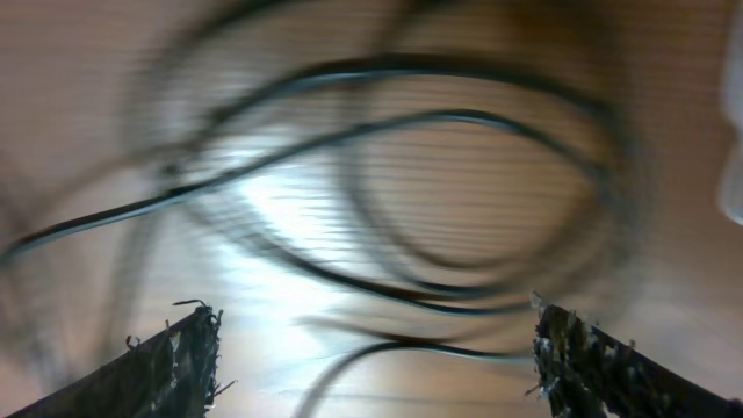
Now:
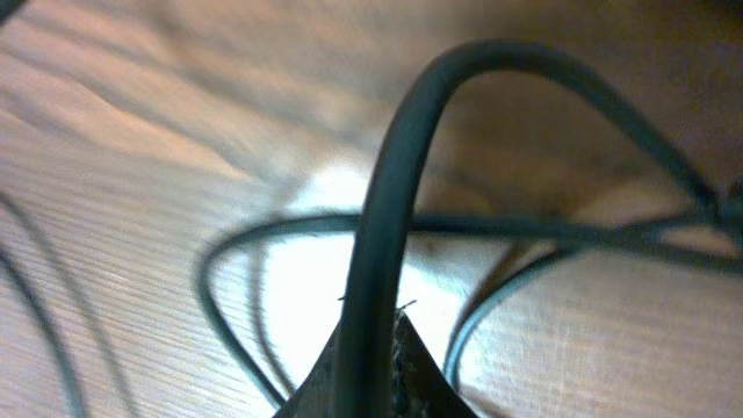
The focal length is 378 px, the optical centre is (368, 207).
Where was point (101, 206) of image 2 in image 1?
out of view
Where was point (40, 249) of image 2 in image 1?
out of view
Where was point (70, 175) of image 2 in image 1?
out of view
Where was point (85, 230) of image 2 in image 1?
out of view
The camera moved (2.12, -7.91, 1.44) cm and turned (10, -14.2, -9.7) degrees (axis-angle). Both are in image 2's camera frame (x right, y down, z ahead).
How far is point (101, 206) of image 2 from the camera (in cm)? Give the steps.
Match in image 1: out of view, so can't triangulate
Depth ≈ 14.2 cm
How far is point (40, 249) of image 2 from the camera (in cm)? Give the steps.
Match in image 1: out of view, so can't triangulate
Depth ≈ 15.6 cm
